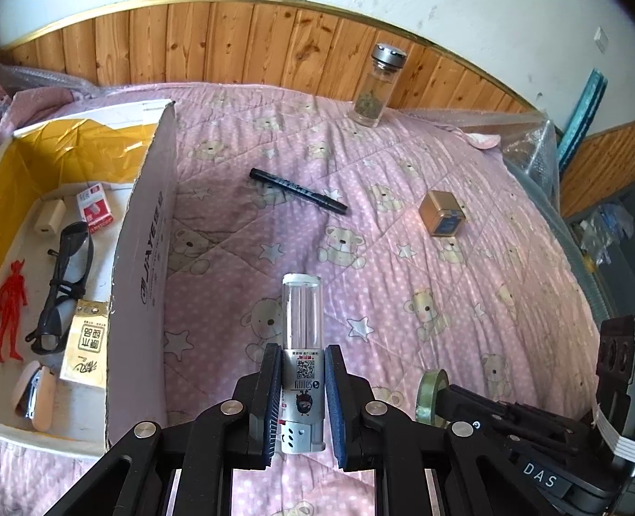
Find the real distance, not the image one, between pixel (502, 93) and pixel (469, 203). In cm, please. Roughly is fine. 51
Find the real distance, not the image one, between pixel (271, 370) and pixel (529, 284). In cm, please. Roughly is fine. 50
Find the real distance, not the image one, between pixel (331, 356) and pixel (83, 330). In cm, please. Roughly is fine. 21
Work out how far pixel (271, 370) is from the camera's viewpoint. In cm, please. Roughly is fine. 10
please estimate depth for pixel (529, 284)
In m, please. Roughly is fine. 0.40
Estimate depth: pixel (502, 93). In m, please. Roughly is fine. 0.63
